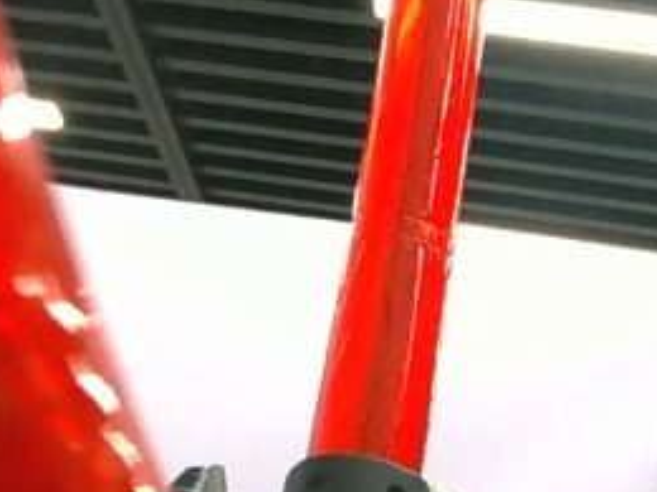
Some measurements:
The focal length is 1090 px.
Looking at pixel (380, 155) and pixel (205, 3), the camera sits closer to pixel (380, 155).
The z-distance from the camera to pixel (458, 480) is 0.888 metres.
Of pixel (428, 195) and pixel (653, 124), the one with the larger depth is pixel (653, 124).
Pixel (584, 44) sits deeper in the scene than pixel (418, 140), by 2.379 metres.
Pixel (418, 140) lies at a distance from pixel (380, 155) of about 0.005 metres.
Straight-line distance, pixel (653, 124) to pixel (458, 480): 2.039 metres.
